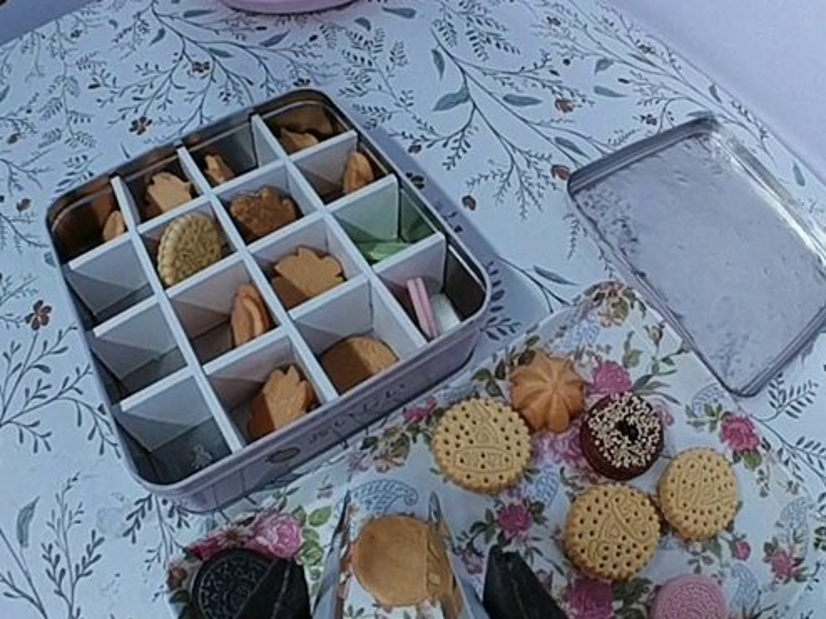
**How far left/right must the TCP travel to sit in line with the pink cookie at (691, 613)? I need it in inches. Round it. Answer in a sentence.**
The lateral shift required before the jaws line up with the pink cookie at (691, 613) is 6 in right.

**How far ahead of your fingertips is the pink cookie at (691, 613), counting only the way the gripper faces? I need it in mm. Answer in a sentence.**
The approach depth from the fingertips to the pink cookie at (691, 613) is about 69 mm.

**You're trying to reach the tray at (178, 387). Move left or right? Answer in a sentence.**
For alignment with the tray at (178, 387), the direction of travel is left.

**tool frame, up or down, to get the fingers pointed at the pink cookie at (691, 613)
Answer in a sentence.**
To aim directly at the pink cookie at (691, 613), the end effector must shift, in its own frame, down.

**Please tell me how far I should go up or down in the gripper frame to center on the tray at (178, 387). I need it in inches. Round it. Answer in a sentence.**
For the arm to point straight at the tray at (178, 387), its up/down shift in the tool frame is 2 in down.

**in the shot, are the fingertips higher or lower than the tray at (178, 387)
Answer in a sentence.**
The fingertips are lower in the shot.

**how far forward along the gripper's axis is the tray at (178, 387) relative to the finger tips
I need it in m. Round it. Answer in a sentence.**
The remaining forward travel before the fingers are even with the tray at (178, 387) is 0.13 m.

